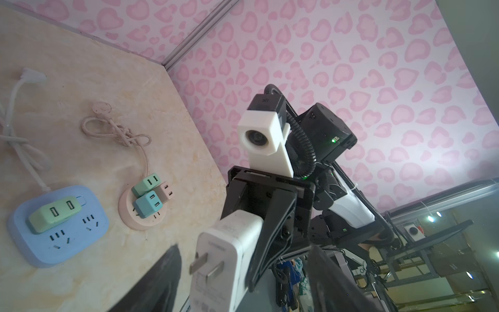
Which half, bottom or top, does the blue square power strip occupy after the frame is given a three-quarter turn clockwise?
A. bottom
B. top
A
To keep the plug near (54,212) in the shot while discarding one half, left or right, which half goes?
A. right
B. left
A
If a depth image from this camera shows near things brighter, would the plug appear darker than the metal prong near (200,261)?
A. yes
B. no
A
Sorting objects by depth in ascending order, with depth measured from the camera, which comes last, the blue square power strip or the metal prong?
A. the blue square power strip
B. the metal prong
A
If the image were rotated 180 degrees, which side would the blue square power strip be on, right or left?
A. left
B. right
B
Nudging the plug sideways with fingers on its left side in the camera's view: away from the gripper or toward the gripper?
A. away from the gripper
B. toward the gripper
B
